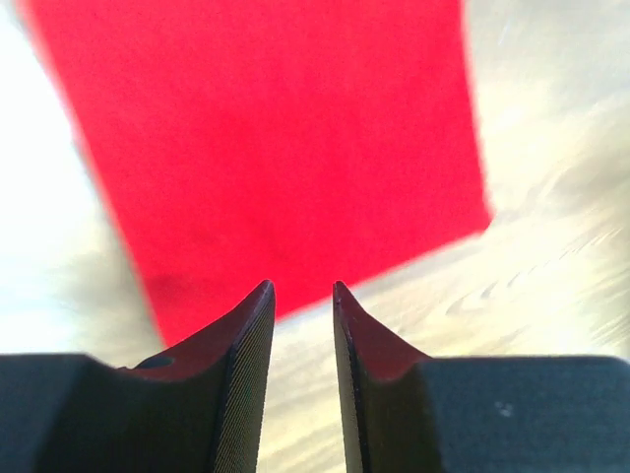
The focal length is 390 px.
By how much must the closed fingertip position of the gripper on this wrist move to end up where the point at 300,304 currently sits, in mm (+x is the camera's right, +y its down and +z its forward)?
(-4, 19, 77)

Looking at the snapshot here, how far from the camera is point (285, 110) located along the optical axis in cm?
19.7

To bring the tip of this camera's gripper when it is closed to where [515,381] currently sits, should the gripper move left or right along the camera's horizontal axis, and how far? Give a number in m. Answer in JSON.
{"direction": "right", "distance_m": 0.023}

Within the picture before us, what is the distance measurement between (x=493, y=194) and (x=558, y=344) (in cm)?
18.1

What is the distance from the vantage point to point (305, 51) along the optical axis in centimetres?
19.3

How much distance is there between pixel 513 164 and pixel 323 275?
0.170m

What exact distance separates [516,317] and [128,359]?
29.3 cm

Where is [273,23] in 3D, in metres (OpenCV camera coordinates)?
(-0.021, -0.105, 0.184)

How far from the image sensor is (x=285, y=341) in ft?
0.754

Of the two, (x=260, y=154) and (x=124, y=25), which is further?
(x=260, y=154)

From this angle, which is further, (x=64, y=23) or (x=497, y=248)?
(x=497, y=248)

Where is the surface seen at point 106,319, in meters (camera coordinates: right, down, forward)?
(-0.102, 0.038, 0.184)

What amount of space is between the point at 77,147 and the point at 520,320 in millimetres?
337

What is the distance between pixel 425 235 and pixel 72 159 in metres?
0.204

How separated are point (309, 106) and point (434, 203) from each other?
0.357ft

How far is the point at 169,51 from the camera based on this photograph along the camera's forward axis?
168mm

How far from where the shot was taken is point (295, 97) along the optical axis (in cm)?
19.7

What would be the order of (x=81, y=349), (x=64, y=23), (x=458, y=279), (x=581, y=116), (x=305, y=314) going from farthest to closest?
(x=581, y=116)
(x=458, y=279)
(x=305, y=314)
(x=81, y=349)
(x=64, y=23)

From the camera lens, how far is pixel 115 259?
18.0 cm

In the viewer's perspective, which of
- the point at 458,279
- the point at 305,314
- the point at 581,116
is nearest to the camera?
the point at 305,314

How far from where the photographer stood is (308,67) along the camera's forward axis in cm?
19.6

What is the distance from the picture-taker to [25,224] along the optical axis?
0.162 meters

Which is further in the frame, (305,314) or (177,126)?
(305,314)

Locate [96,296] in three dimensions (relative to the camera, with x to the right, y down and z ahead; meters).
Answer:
(-0.104, 0.026, 0.180)

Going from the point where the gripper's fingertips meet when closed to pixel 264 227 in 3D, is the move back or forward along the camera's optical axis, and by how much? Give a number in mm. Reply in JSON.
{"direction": "forward", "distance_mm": 56}

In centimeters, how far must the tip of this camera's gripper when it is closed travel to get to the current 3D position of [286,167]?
8.0

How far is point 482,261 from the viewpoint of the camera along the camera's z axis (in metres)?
0.290
